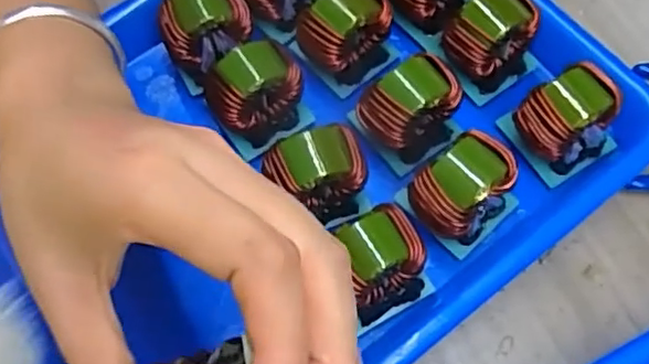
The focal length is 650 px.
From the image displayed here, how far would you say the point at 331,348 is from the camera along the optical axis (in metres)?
0.158

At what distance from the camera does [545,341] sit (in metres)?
0.322

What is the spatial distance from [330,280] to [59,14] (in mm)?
168

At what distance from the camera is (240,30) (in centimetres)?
35.2

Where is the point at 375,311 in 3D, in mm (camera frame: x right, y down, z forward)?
(25, 62, 313)

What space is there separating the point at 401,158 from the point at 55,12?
7.14 inches

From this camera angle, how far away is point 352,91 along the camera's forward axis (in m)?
0.369

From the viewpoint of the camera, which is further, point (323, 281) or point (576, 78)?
point (576, 78)

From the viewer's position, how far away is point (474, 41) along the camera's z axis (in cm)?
33.7

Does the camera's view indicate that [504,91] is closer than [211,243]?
No

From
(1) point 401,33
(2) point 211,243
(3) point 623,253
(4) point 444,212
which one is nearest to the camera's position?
(2) point 211,243

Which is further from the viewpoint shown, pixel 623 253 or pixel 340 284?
pixel 623 253

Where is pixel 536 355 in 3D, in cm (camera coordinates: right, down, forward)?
(10.3, 8.4, 31.8)

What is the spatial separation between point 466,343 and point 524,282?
0.045 metres

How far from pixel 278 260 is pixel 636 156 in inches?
9.87

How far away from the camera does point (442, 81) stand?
1.058ft

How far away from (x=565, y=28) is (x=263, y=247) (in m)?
0.273

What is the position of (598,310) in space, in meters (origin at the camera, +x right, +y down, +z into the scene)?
(0.137, 0.064, 0.327)

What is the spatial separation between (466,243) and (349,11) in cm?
13.3

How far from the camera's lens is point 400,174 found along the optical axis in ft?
1.149

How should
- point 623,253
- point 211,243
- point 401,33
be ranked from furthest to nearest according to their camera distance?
point 401,33, point 623,253, point 211,243

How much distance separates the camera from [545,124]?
319 mm

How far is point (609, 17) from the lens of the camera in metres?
0.398
